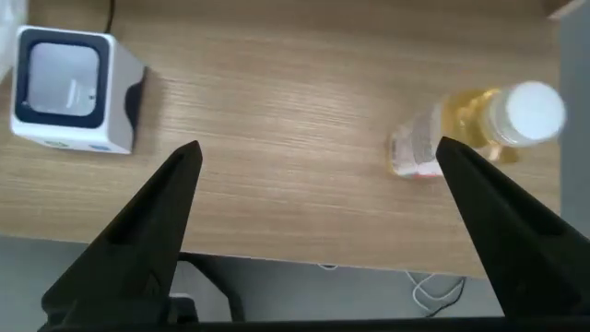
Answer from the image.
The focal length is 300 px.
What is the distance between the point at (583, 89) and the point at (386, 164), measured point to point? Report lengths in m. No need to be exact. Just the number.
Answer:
1.42
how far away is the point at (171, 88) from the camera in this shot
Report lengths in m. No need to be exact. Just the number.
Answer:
0.35
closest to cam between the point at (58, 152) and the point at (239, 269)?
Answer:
point at (58, 152)
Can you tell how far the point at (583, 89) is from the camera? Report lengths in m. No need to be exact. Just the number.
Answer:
1.23
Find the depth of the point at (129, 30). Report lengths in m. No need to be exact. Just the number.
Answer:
0.36
